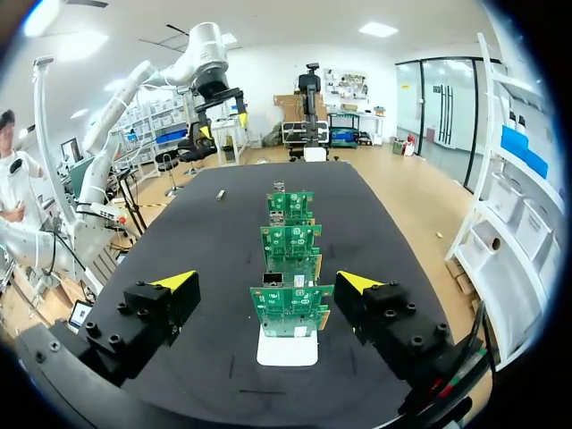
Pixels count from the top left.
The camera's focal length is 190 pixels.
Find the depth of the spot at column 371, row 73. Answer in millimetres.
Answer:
About 3158 mm
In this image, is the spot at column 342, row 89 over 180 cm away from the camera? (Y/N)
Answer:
Y
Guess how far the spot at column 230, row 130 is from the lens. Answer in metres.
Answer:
About 3.069 m
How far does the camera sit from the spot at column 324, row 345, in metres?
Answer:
About 0.200 m
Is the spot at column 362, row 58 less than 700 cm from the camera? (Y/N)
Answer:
Y
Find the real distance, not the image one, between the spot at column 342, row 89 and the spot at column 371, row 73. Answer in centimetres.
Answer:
About 92.3 cm
